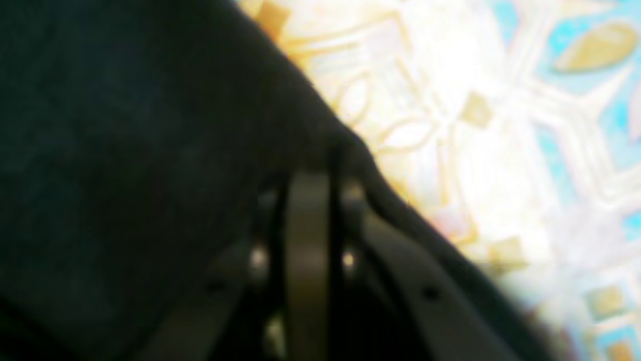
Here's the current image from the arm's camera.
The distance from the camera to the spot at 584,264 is 12 cm.
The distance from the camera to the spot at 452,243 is 12 cm.
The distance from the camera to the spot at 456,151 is 13 cm.
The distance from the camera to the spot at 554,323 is 12 cm.
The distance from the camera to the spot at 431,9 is 13 cm.
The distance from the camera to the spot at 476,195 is 13 cm.
